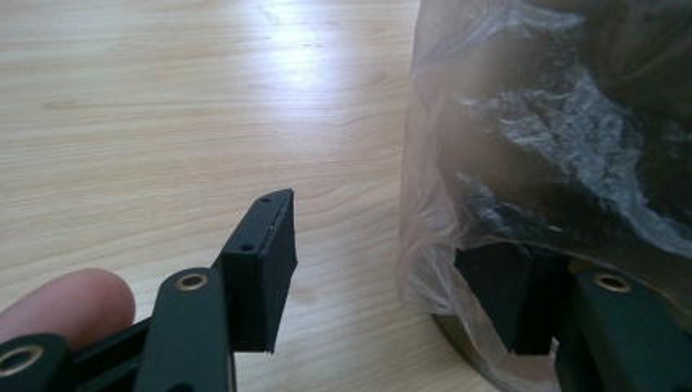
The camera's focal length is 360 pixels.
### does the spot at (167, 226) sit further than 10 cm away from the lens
Yep

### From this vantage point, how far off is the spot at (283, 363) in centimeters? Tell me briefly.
Looks like 13.9 cm.

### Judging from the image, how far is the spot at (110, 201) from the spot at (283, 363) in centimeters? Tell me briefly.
~11.6 cm

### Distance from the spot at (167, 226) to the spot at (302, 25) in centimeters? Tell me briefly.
Around 20.3 cm, point to point.

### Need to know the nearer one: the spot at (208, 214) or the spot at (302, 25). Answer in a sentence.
The spot at (208, 214) is nearer the lens.

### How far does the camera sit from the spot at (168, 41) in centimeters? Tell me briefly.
25.5 cm.

